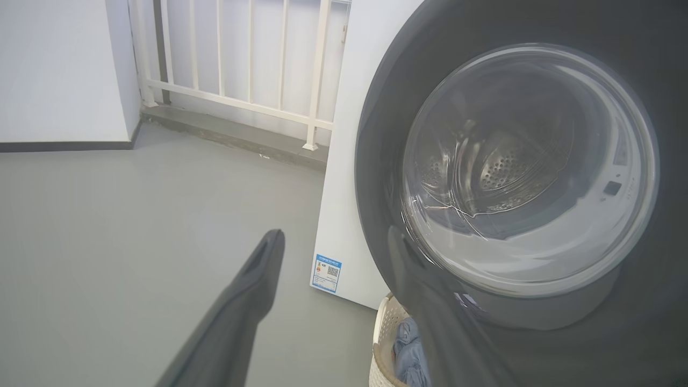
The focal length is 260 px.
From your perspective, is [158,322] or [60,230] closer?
[158,322]

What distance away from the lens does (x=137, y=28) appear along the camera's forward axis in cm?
119.1

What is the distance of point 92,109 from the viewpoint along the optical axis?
1.05 m

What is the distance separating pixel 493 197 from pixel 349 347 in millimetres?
432

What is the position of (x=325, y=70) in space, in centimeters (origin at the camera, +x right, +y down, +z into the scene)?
(-7.5, -51.6, 116.9)

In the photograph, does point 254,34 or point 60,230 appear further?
point 254,34

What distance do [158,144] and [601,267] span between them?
66.33 inches

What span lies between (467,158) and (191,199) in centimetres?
92.3

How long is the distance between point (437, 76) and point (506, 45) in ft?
0.32

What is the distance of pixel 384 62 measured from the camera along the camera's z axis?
0.41 meters

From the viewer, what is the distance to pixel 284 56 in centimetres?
117.9

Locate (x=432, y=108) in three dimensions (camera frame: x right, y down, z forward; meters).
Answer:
(0.150, -0.132, 0.442)

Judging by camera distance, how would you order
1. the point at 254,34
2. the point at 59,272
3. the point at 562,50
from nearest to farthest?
the point at 562,50 → the point at 59,272 → the point at 254,34

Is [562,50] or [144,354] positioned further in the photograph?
[144,354]

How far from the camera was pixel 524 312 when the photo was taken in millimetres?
511

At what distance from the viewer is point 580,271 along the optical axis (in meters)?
0.46

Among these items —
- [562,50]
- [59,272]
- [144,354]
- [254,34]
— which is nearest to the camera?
[562,50]

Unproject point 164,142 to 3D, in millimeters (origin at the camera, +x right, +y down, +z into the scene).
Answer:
(-929, -236, 1365)

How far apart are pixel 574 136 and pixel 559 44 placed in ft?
0.50

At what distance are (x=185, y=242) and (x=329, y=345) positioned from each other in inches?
20.27

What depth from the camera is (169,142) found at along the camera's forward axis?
1.37 m

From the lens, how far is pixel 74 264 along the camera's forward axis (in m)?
0.63

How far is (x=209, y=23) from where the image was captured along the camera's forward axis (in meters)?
1.21
